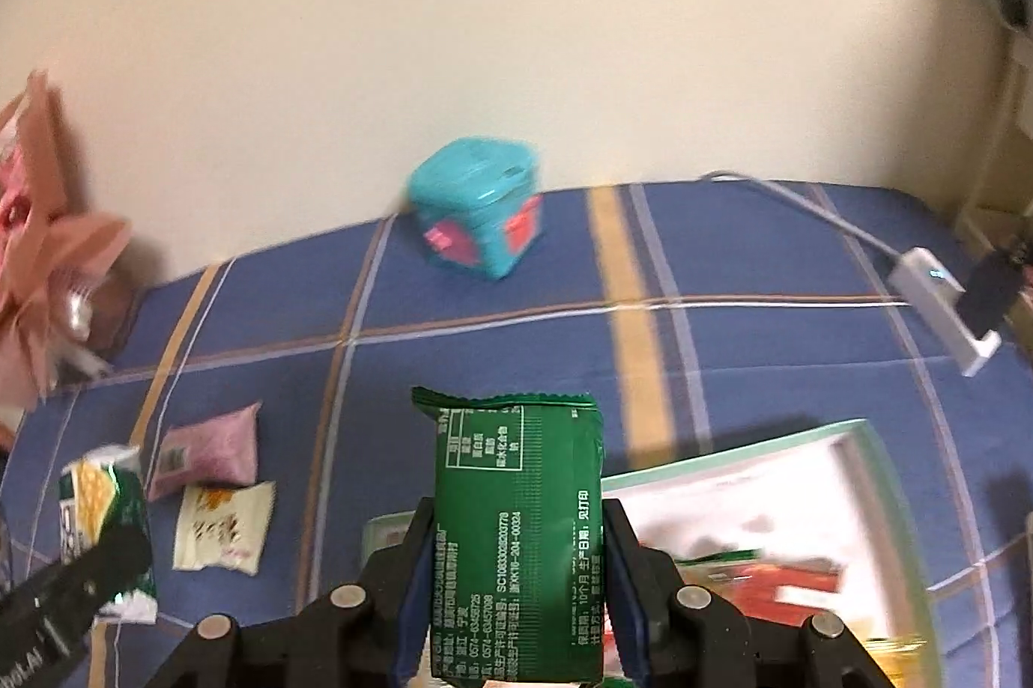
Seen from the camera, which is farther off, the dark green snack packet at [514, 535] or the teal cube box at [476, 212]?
teal cube box

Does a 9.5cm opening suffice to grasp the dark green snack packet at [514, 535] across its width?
yes

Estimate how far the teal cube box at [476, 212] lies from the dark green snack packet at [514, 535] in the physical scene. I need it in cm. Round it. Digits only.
25

